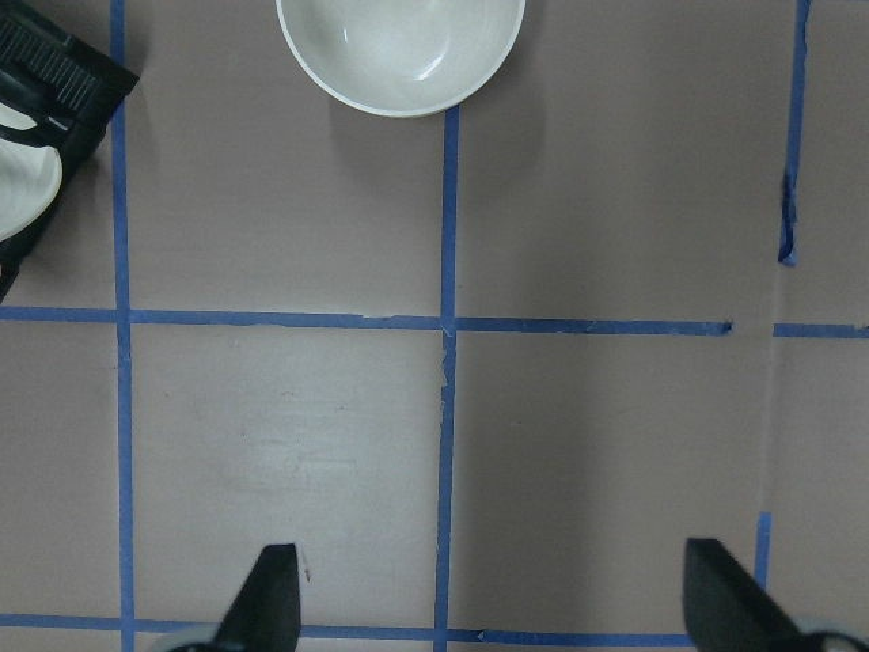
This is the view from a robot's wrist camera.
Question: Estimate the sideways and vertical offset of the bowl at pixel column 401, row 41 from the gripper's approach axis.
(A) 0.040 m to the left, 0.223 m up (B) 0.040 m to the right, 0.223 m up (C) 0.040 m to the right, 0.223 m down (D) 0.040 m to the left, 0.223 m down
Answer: (A) 0.040 m to the left, 0.223 m up

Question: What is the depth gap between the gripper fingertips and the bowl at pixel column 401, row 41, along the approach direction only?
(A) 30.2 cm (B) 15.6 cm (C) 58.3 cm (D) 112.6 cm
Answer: (A) 30.2 cm

